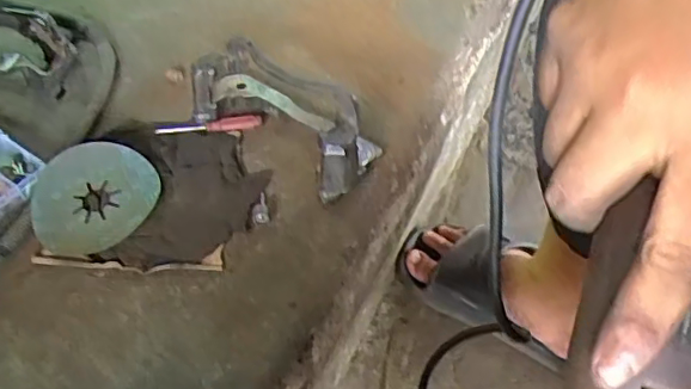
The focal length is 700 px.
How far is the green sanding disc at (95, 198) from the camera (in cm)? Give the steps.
Opposite edges: (30, 192), (161, 192)
True size ~ 11.4 cm
Apparent size = 161 - 30 = 131 px
Distance from the camera = focal length * true size / apparent size = 700 * 11.4 / 131 = 60.9 cm
